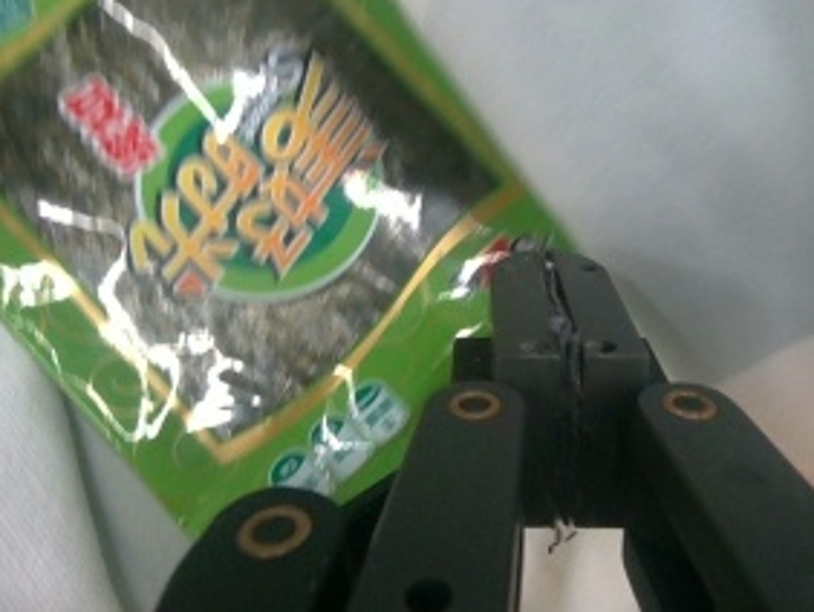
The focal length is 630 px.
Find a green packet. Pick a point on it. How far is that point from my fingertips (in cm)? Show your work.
Where the fingertips would meet: pixel (539, 304), depth: about 11.2 cm
Green packet: pixel (200, 174), depth: about 13.1 cm
Ahead = object depth - fingertip depth = 13.1 - 11.2 = 1.9 cm
Right of the fingertips: about -6.9 cm
Down from the fingertips: about -2.6 cm
Total distance = sqrt(ahead^2 + right^2 + down^2) = sqrt(1.9^2 + (-6.9)^2 + (-2.6)^2) = 7.6 cm
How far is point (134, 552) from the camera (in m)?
0.12
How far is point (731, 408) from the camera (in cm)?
7.2
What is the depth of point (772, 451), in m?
0.06
